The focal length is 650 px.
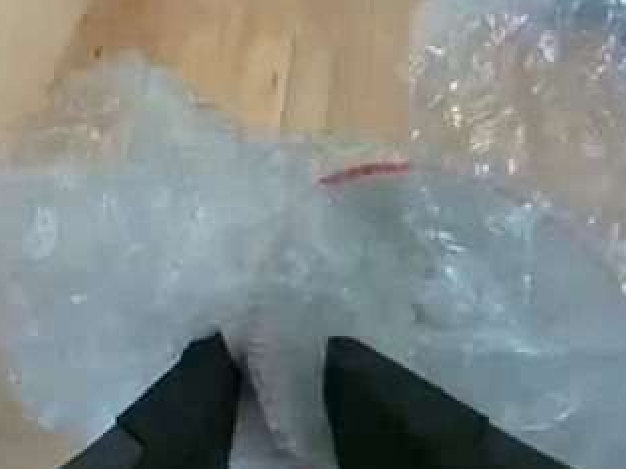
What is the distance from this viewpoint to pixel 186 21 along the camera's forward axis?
0.295 meters

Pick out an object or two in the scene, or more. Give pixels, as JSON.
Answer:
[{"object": "clear bubble wrap sheet", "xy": [174, 236]}]

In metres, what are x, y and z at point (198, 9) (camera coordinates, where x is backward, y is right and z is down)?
(-0.302, -0.054, -0.105)

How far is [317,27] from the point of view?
1.059ft

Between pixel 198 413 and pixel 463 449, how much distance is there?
30 mm

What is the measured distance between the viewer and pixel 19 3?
267 mm

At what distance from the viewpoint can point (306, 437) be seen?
0.364ft

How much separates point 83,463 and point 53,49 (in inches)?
9.35

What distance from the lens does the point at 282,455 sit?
11.1 cm

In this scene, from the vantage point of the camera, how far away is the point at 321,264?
5.06 inches

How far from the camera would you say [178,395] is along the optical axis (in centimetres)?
7.9

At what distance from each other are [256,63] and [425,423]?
24.3cm

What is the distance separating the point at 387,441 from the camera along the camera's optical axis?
0.262 ft

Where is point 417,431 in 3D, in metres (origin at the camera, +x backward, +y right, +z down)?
(-0.074, 0.011, 0.022)

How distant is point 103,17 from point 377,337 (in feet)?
0.712
